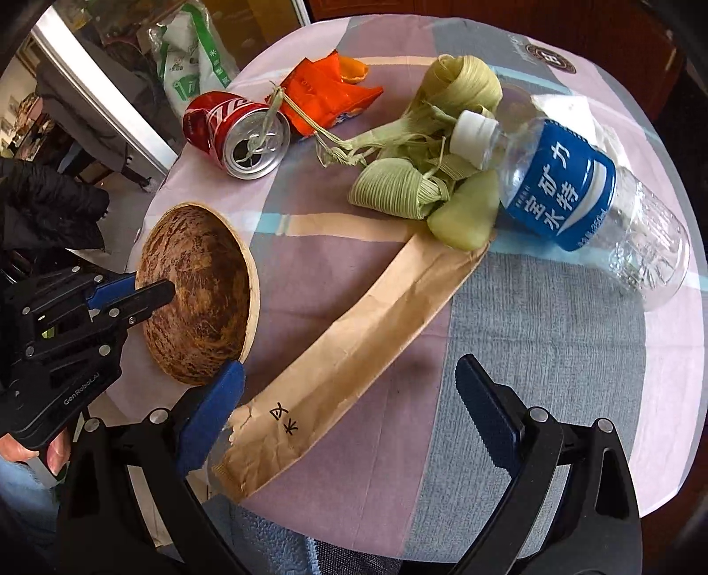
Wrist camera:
<question>Please report the distance between the lens and the spot at pixel 428,449.
A) 1 cm
B) 3 cm
C) 11 cm
D) 6 cm</question>
<answer>C</answer>
<question>Tell me the distance from the viewpoint to the spot at pixel 447,184.
A) 7 cm
B) 13 cm</question>
<answer>B</answer>
<question>What's the z-distance of the spot at pixel 472,97 from the camera?
A) 40 cm
B) 12 cm
C) 71 cm
D) 22 cm</question>
<answer>B</answer>
<question>So how far is the spot at pixel 472,97 from the spot at pixel 410,418?
A) 26 cm
B) 18 cm</question>
<answer>B</answer>
